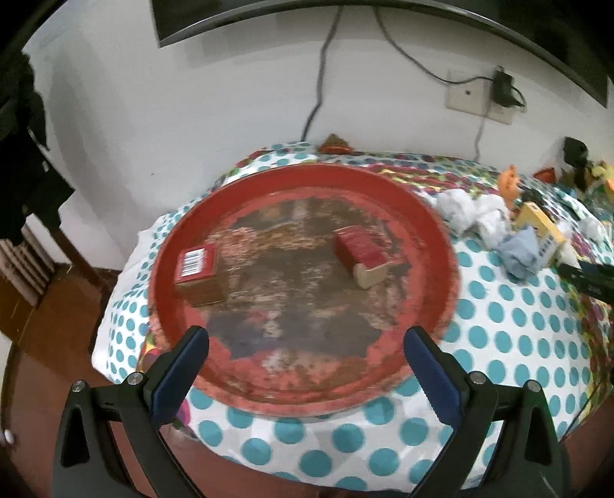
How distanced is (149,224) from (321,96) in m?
0.705

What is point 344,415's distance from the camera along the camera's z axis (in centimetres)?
15.1

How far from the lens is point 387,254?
254 mm

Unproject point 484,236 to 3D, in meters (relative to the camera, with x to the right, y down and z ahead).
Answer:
(0.220, -0.030, 0.230)

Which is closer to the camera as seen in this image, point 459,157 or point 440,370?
point 440,370

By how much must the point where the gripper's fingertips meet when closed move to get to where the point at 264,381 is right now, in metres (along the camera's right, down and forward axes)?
(-0.034, 0.066, 0.045)

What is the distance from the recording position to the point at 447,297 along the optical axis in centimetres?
17.0

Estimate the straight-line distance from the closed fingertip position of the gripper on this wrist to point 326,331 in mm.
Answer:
79

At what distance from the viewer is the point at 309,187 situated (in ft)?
1.170

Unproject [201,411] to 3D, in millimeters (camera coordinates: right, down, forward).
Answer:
(-90, 131, 158)

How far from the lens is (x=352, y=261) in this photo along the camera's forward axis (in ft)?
0.743

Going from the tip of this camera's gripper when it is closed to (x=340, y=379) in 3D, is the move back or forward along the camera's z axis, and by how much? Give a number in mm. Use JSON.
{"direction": "forward", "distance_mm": 41}

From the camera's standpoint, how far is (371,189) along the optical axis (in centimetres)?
31.6

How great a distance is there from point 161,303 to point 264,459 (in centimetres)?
17.2

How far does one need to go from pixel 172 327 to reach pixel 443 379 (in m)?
0.222

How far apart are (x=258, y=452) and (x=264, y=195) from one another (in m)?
0.334

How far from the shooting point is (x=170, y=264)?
24.7cm

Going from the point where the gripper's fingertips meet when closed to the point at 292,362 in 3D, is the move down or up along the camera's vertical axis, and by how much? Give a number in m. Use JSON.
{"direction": "down", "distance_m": 0.051}

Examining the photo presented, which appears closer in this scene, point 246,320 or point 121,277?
point 246,320

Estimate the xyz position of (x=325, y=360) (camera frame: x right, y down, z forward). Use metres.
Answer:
(0.016, 0.084, 0.184)

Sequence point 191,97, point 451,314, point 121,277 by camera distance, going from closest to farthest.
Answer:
point 451,314 → point 191,97 → point 121,277

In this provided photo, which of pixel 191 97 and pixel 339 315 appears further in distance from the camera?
pixel 191 97

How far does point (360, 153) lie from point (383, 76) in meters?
0.171

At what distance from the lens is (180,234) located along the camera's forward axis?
0.272m

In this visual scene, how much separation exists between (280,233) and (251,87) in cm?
32.5

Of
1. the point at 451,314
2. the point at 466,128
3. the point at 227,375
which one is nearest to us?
the point at 451,314

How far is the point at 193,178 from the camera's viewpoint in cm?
55.1
